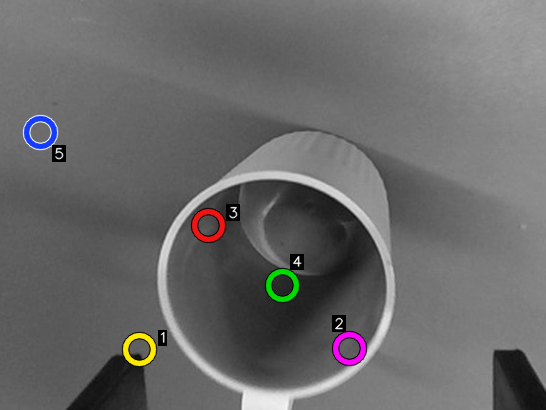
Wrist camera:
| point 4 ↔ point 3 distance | 2.1 inches |
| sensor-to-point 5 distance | 12.0 inches |
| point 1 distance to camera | 13.1 inches |
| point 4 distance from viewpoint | 11.1 inches |
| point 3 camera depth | 9.9 inches |
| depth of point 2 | 8.6 inches |
